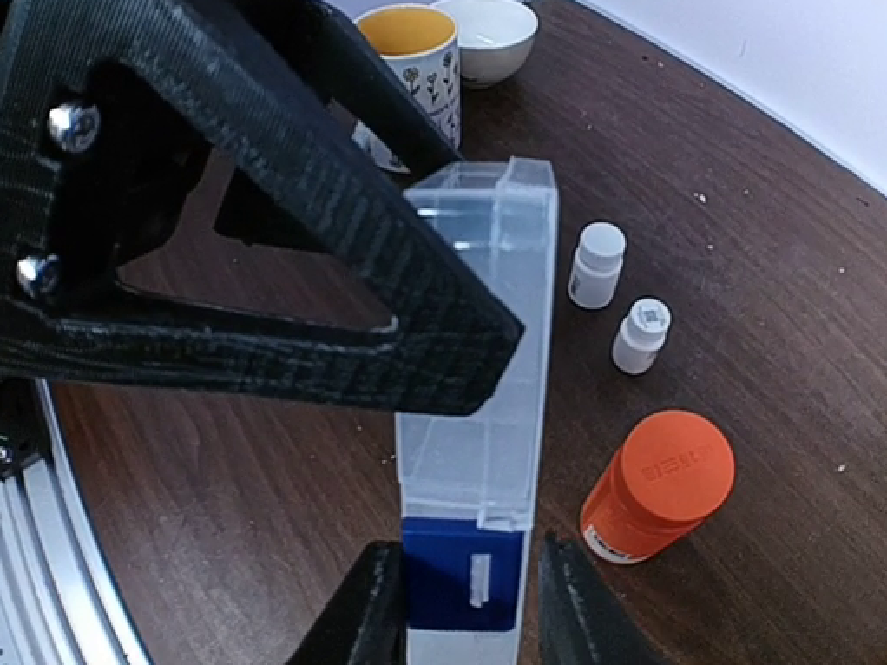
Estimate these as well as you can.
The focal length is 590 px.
> Assuming the small white bottle at (x=599, y=256) and the orange bottle at (x=669, y=480) were identical in real size, which would cover fewer pixels, the small white bottle at (x=599, y=256) or the orange bottle at (x=669, y=480)?
The small white bottle
> In a horizontally flipped print of this photo, which half, right or left, should you tell a friend to check for the orange bottle at (x=669, y=480)?
Left
